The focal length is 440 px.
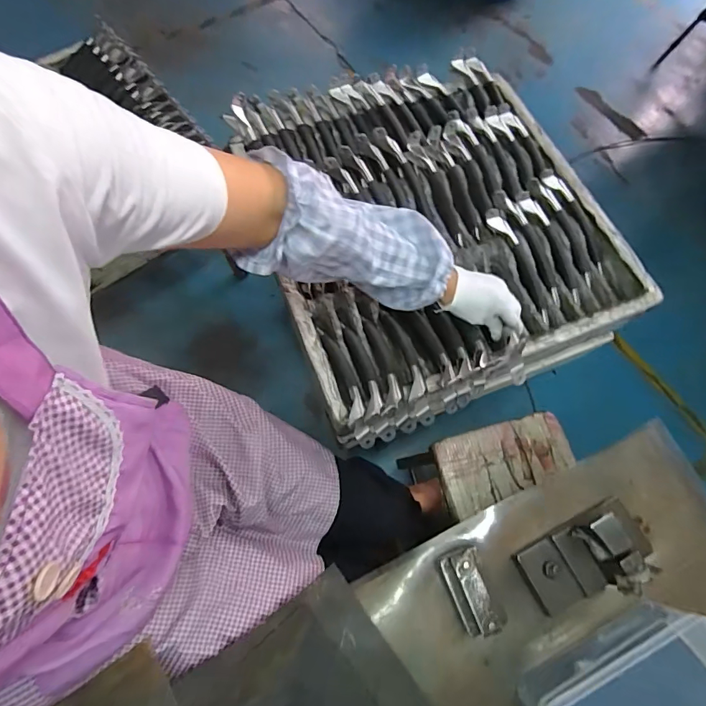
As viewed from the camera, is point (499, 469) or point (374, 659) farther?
point (499, 469)

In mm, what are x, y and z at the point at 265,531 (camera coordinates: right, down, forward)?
(-120, 245, 602)

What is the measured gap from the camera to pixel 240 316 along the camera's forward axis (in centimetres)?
135.6

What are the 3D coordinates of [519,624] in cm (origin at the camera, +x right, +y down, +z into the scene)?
(16.7, 27.3, 43.7)

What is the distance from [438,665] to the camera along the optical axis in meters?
0.425

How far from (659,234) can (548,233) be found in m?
1.324

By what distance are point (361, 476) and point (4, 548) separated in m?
0.544

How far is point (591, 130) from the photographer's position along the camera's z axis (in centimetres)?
180.5

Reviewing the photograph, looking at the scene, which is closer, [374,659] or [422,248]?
[374,659]

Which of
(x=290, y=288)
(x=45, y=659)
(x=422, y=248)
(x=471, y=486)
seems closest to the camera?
(x=45, y=659)

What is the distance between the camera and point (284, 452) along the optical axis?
0.586m

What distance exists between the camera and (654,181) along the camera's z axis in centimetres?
167.8

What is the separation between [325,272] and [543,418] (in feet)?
2.156

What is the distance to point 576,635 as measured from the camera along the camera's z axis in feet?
1.389

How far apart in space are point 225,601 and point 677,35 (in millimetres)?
2914

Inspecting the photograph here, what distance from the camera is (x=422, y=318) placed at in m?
0.659

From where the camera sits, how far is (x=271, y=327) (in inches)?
53.20

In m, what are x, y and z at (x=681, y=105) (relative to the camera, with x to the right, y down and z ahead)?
(1.612, -1.216, 2.101)

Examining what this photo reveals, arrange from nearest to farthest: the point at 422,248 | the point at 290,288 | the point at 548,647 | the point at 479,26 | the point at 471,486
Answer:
the point at 548,647 → the point at 422,248 → the point at 290,288 → the point at 471,486 → the point at 479,26

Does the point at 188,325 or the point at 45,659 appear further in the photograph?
the point at 188,325

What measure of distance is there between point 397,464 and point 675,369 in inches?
50.49

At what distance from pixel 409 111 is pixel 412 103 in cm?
1.6

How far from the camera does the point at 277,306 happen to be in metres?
1.368
